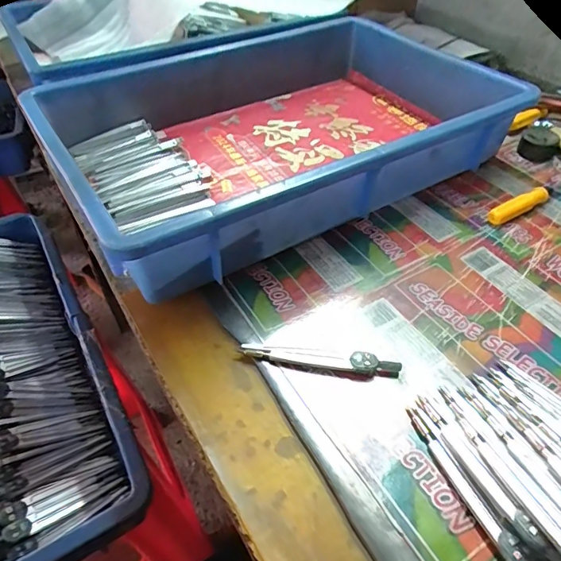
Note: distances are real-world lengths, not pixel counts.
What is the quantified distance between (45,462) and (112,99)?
366 millimetres

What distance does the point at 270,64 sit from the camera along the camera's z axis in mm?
532

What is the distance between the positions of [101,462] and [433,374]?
0.301 metres

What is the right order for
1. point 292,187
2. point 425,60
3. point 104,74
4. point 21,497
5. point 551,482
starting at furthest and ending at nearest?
point 425,60, point 104,74, point 21,497, point 292,187, point 551,482

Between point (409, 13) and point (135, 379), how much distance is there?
36.39 inches

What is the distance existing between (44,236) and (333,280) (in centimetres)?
38.3

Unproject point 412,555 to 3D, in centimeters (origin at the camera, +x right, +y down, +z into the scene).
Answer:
(6.7, 14.0, 22.6)

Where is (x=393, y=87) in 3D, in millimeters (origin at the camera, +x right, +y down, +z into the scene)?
(156, -265, 613)

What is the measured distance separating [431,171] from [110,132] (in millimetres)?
343

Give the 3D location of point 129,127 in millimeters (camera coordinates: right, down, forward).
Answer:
(-169, -172, 501)

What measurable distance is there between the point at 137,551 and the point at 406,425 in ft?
1.716

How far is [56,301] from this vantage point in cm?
54.0

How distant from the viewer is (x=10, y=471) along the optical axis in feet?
1.199

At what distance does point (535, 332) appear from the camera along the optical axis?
0.330m

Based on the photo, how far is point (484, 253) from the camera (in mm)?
386

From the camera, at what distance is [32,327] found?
0.493m

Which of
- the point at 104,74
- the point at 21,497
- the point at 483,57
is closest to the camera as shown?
the point at 21,497

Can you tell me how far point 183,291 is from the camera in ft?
1.139

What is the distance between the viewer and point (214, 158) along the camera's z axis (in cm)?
48.4

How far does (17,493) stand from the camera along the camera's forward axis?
35.6 cm

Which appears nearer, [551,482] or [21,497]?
[551,482]

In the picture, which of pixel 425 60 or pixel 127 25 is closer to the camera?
pixel 425 60

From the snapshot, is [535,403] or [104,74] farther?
[104,74]
